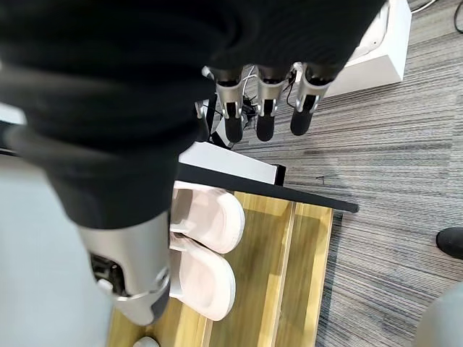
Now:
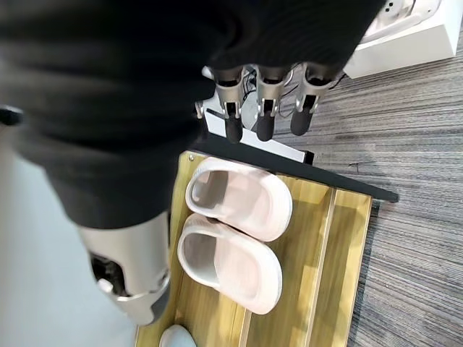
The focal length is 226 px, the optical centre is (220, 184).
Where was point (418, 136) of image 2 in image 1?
[373, 152]
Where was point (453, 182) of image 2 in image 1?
[403, 193]
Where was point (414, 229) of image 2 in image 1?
[372, 237]
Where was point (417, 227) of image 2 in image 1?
[374, 235]
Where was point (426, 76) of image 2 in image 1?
[379, 98]
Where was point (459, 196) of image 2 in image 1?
[409, 206]
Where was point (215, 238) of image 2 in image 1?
[180, 252]
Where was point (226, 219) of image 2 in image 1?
[189, 233]
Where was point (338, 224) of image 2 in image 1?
[304, 234]
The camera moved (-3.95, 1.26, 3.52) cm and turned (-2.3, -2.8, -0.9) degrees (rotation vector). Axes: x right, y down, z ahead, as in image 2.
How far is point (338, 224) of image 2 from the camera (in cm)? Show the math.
In image 1: (304, 234)
Lens distortion: small
With the camera's turn undone = (304, 234) rotated by (2.3, 2.8, 0.9) degrees = (315, 227)
Shift in x = 315 - 338 = -23 px
Pixels from centre = 315 - 220 = 95 px
Depth = (focal length · move right - pixels from centre · move ahead) / shift = (226 · (-3.95) - 95 · 3.52) / (-23) = (-892.7 - 334.4) / (-23) = -1227.1 / (-23) = 53.4 cm
